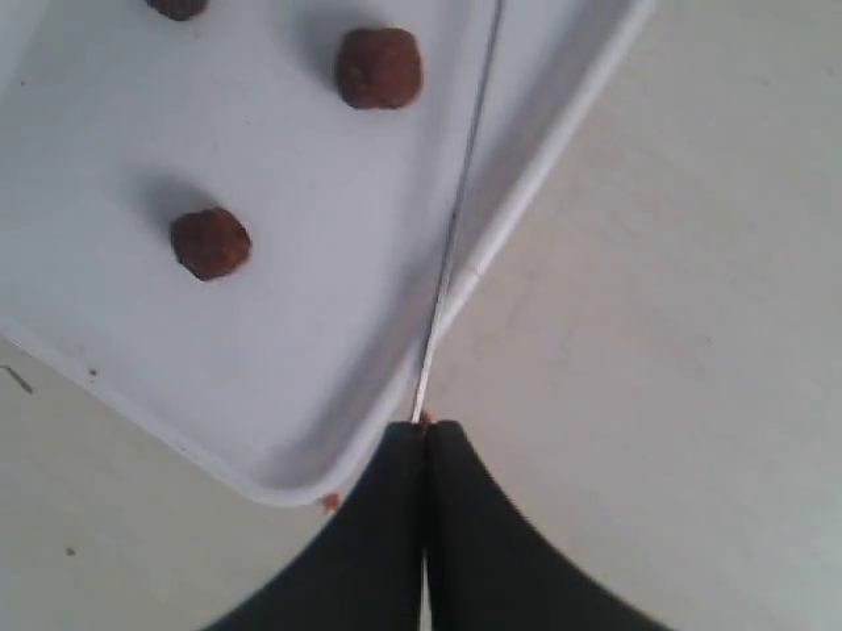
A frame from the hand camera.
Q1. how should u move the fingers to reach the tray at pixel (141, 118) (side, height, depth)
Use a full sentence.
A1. The hand-frame displacement from the fingertips to the tray is 9.8 centimetres to the left, 4.9 centimetres up and 13.7 centimetres forward.

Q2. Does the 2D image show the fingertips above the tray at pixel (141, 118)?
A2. No.

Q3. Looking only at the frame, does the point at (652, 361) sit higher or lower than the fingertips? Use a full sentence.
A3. In the frame, the point at (652, 361) appears higher than the fingertips.

